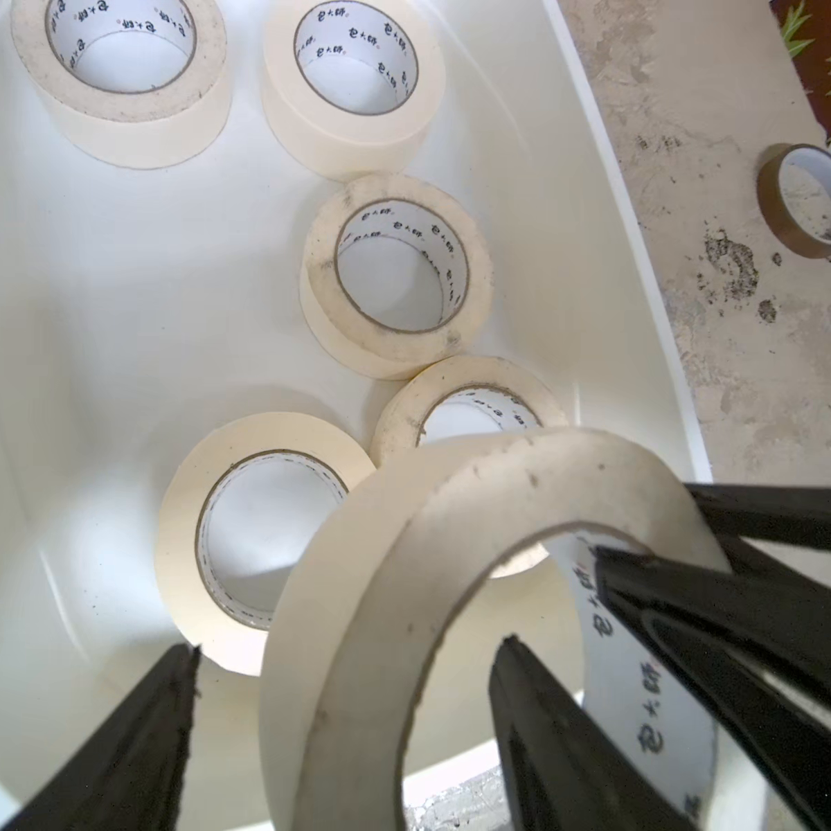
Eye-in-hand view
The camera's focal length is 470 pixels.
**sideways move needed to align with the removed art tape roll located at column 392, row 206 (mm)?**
right: 24

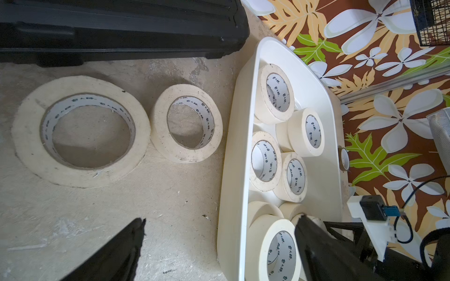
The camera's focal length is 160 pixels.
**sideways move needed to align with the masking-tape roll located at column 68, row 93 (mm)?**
left: 164

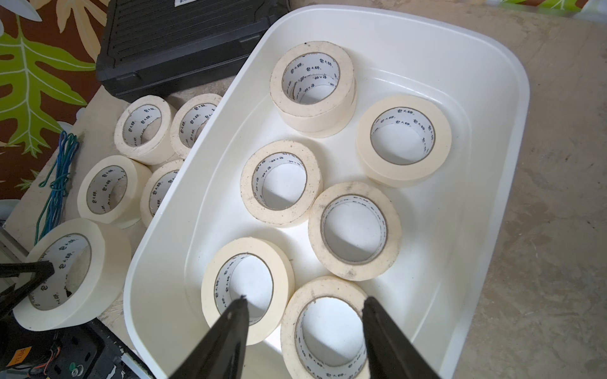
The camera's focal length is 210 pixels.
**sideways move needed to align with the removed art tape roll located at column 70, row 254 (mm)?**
left: 310

